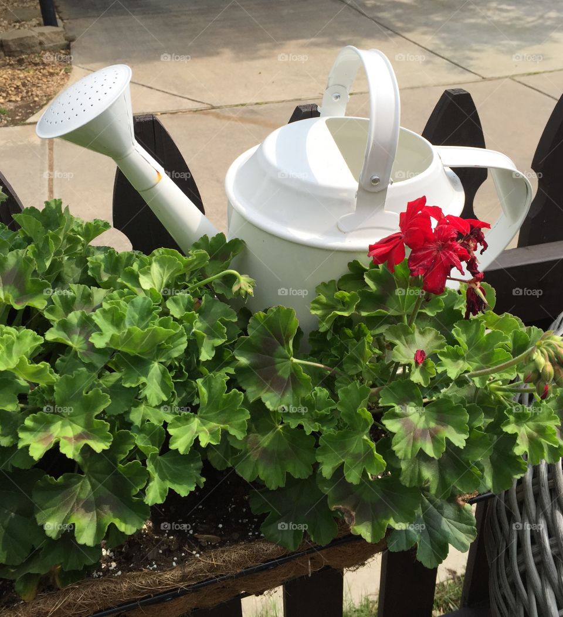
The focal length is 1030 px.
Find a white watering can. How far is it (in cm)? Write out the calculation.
Pixel: (299, 179)
Edges: (36, 131), (529, 205)
Size in pixels = sqrt((529 - 36)^2 + (205 - 131)^2) = 499 px
Real size ≈ 39.3 cm
Distance from the camera = focal length * real size / size in pixels = 1030 * 39.3 / 499 = 81.1 cm
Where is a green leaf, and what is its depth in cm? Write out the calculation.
Pixel: (94, 496)
Edges: (40, 523), (145, 470)
Size in pixels = sqrt((145 - 40)^2 + (523 - 470)^2) = 118 px
Real size ≈ 8.4 cm
Distance from the camera = focal length * real size / size in pixels = 1030 * 8.4 / 118 = 73.3 cm
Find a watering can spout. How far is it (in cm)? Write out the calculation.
Pixel: (115, 140)
Edges: (71, 86), (199, 238)
Size in pixels = sqrt((199 - 71)^2 + (238 - 86)^2) = 199 px
Real size ≈ 15.4 cm
Distance from the camera = focal length * real size / size in pixels = 1030 * 15.4 / 199 = 79.7 cm
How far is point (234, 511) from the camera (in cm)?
81.4
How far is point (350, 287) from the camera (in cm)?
81.0
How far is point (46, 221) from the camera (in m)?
0.880
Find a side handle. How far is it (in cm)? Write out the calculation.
Pixel: (505, 191)
Edges: (477, 148), (514, 235)
Size in pixels = sqrt((514 - 477)^2 + (235 - 148)^2) = 95 px
Real size ≈ 7.8 cm
Distance from the camera = focal length * real size / size in pixels = 1030 * 7.8 / 95 = 84.6 cm
